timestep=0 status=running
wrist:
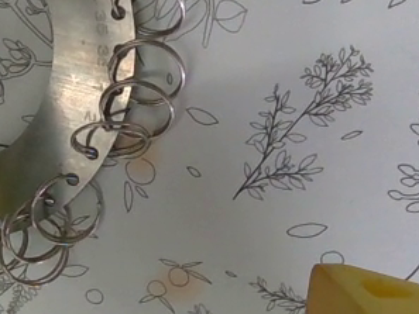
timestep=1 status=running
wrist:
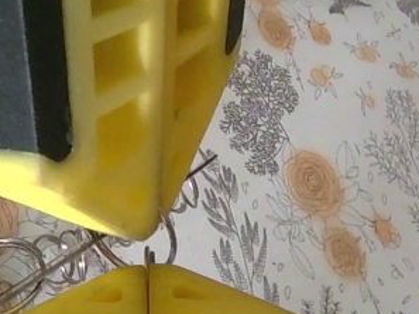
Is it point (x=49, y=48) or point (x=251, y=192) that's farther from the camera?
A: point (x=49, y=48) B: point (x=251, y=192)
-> B
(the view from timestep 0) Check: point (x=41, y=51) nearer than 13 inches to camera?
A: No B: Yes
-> B
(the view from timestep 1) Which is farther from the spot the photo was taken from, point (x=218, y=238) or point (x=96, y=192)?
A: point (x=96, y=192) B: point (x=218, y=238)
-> B
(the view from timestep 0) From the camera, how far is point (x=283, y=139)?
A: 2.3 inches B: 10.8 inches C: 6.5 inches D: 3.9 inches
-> C
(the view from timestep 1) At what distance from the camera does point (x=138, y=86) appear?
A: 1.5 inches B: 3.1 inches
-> B
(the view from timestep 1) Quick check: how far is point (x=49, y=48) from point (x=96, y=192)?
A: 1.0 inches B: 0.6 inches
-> A
